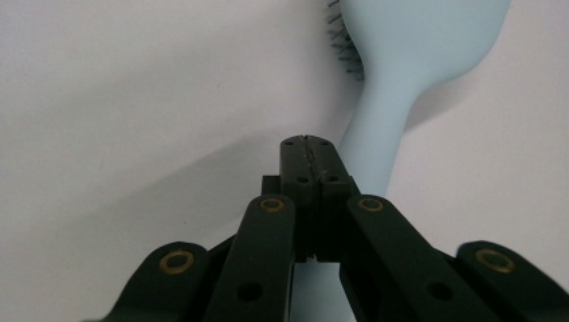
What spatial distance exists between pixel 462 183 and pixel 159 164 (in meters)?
0.145

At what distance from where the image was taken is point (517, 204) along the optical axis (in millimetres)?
150

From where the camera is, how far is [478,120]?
0.152m

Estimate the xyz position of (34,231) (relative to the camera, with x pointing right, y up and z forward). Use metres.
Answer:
(-0.097, -0.027, 0.112)

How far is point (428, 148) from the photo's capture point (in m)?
0.145

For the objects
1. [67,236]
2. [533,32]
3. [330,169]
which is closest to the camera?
[330,169]

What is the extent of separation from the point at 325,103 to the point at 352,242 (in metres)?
0.082

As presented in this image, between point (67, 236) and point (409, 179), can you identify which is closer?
point (67, 236)

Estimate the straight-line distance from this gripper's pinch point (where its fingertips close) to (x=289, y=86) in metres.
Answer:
0.045

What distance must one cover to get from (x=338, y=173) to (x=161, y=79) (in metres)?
0.092

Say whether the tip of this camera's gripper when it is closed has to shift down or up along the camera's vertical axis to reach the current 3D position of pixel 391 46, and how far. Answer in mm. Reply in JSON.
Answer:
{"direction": "up", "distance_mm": 46}

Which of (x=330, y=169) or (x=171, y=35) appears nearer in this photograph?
(x=330, y=169)

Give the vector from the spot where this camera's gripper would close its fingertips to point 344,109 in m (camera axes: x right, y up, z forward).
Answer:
(0.019, 0.027, 0.028)

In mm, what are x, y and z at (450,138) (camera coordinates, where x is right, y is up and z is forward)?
(85, 11, 148)

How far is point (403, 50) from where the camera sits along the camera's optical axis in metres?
0.112

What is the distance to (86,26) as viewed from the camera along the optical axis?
0.409ft

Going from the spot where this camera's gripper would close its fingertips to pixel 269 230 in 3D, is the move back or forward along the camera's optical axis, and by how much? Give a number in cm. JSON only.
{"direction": "back", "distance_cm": 4.7}

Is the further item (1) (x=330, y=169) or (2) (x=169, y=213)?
(2) (x=169, y=213)

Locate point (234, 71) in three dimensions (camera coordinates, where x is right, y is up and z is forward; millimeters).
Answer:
(-23, 41, 133)

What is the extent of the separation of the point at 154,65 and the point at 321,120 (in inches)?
3.09

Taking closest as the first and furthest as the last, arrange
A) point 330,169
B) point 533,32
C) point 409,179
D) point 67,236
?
point 330,169
point 67,236
point 409,179
point 533,32

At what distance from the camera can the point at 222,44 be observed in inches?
5.26

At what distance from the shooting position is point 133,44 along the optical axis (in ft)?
0.417

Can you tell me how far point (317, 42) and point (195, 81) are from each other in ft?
0.201

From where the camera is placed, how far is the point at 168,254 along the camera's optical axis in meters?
0.060

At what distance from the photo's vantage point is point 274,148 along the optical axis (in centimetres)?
13.2
